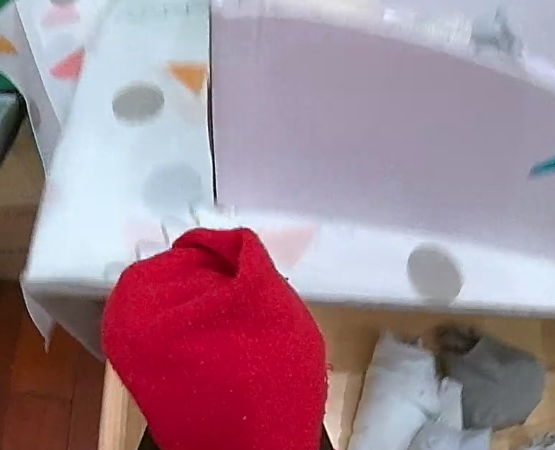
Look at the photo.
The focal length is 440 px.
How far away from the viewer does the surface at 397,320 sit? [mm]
354
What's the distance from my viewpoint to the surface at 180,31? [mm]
294
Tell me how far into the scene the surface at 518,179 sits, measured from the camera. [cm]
18.0
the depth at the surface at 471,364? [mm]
305
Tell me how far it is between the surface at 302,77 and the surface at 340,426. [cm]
25.8
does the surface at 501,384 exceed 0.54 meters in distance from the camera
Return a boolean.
False
